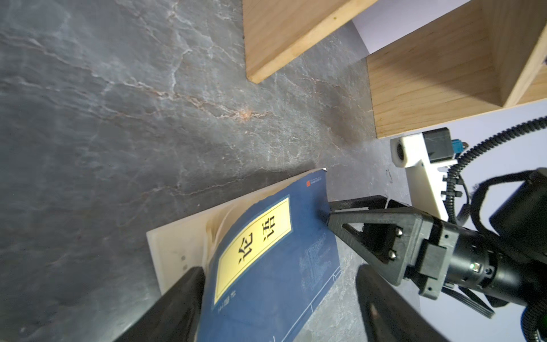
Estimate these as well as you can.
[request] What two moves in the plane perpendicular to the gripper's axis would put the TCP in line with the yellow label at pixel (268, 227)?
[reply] left: 0.005m and down: 0.023m
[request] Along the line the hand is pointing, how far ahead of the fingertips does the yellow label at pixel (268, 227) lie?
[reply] ~0.059m
